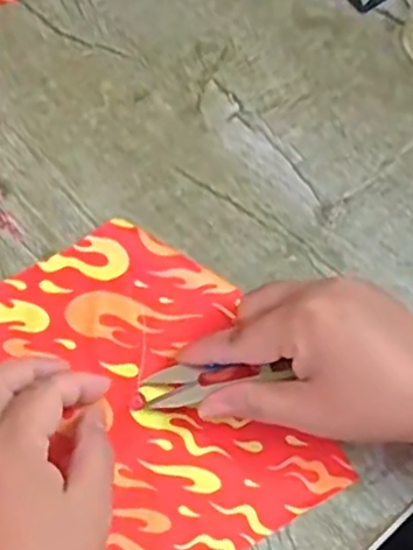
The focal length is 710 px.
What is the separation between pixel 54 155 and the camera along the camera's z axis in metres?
0.400

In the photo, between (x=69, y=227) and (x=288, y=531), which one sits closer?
(x=288, y=531)

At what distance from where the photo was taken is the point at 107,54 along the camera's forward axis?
426 mm

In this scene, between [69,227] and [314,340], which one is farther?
[69,227]

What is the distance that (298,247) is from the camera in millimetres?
386

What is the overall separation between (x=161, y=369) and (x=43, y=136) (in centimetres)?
15.1

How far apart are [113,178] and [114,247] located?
0.044 m

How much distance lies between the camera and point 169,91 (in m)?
0.420

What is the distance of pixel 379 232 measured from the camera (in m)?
0.392

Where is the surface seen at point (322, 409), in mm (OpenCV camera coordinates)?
(51, 59, 307)

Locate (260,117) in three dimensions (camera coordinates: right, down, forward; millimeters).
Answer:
(31, -90, 415)

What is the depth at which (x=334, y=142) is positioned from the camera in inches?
16.19

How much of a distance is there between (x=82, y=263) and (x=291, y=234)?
0.373 feet

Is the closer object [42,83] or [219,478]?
[219,478]

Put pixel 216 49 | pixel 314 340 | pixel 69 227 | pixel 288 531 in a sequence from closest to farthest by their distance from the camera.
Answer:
pixel 314 340
pixel 288 531
pixel 69 227
pixel 216 49

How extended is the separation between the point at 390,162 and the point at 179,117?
122 mm

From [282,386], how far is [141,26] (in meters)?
0.241

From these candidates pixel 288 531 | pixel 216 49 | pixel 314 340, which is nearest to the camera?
pixel 314 340

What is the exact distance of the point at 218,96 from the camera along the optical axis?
0.418m

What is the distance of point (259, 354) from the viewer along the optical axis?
0.320 meters

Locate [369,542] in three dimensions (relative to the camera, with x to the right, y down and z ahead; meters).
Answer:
(0.078, 0.128, 0.330)

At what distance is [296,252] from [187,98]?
11.2cm

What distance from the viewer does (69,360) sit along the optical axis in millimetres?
355
